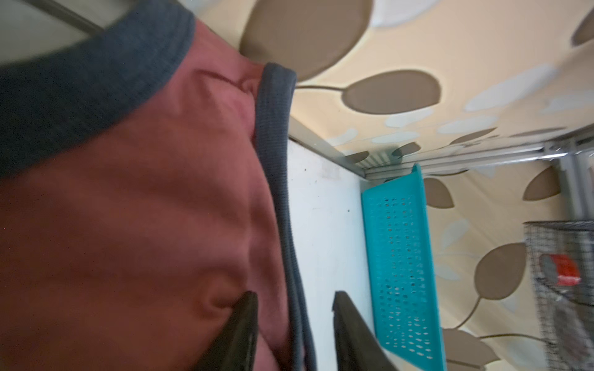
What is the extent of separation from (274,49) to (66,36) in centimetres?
9.0

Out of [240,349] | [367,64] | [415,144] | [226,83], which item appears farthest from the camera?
[415,144]

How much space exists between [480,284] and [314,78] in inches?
25.19

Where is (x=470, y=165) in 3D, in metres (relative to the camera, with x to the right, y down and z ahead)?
(0.425, -0.044, 0.505)

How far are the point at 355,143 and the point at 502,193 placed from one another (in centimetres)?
44.6

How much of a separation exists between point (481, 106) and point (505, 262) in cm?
45.8

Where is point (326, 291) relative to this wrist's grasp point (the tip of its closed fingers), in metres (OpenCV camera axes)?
(0.030, 0.045, 0.104)

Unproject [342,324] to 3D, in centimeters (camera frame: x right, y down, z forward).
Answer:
(1.7, 4.8, 7.7)

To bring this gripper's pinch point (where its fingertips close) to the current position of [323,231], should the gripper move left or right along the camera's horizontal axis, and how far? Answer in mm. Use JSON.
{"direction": "right", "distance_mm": 28}

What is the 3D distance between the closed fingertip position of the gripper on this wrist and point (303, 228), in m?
0.076

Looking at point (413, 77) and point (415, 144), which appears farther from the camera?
point (415, 144)

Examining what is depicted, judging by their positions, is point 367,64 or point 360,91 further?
point 360,91

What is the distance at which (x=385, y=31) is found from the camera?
0.120 metres

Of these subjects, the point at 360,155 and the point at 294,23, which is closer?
the point at 294,23

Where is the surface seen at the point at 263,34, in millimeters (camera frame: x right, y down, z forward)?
(-18, -76, 112)

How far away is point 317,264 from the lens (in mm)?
184

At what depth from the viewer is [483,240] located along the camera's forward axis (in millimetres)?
509

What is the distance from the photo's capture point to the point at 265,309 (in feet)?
0.340

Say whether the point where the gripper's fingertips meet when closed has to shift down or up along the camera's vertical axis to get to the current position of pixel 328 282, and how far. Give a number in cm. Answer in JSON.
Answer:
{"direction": "down", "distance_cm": 4.0}

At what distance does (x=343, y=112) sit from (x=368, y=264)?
29.9 centimetres

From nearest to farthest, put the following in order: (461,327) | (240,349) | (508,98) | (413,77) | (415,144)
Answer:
(240,349), (413,77), (508,98), (415,144), (461,327)

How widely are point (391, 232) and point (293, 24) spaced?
13.87 inches

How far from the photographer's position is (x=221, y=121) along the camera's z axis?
0.089m

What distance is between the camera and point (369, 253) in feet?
1.303

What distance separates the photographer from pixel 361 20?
0.111 m

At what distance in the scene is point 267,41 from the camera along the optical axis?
11.7 centimetres

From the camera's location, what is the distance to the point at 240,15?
100 mm
